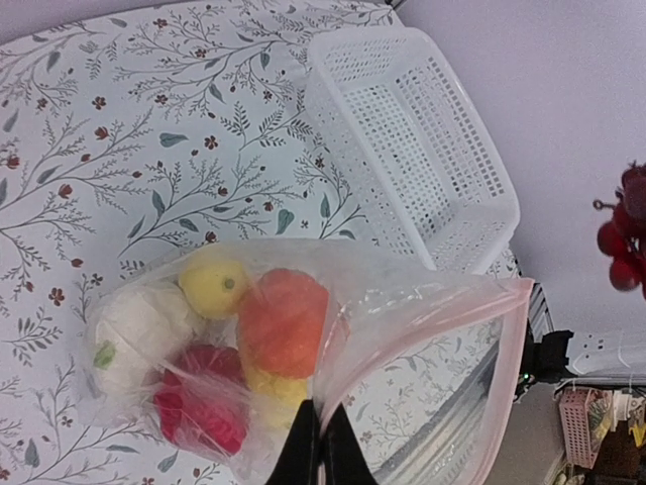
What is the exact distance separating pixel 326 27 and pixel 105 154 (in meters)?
0.404

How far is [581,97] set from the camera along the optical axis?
460mm

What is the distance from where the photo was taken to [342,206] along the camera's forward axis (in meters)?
0.445

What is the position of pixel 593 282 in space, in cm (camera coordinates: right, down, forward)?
(58.7, 9.5, 57.6)

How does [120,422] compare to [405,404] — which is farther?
[405,404]

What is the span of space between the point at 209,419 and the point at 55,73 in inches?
15.73

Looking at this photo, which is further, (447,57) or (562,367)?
(447,57)

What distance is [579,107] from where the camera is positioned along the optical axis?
47.0 cm

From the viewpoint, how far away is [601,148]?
1.537 ft

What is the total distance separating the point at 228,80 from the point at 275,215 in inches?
7.33

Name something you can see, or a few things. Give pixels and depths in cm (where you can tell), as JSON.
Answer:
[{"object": "orange ball", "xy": [285, 321], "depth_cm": 20.8}, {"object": "pinkish zipper strip", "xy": [512, 349]}]

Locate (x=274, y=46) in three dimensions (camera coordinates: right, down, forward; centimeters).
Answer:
(-6.6, -27.5, 44.2)

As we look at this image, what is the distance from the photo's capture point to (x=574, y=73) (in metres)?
0.449

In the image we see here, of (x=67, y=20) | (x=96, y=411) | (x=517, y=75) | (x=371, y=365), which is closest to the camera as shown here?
(x=371, y=365)

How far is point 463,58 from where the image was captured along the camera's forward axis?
1.993ft

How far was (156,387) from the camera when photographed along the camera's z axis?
0.231 m

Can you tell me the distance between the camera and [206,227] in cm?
35.2

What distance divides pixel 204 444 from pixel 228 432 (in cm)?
2.8
